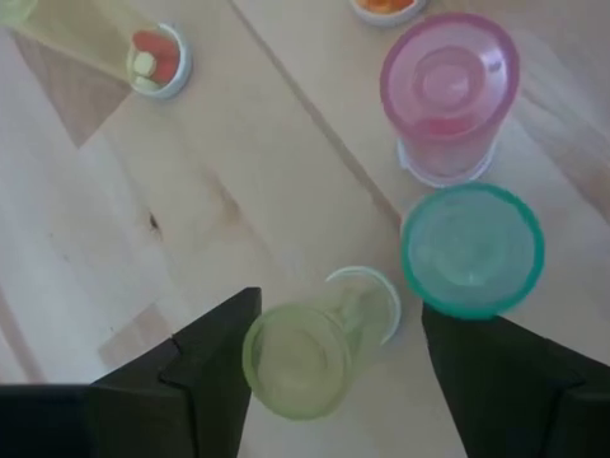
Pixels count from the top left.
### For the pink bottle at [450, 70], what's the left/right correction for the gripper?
0.014 m to the right.

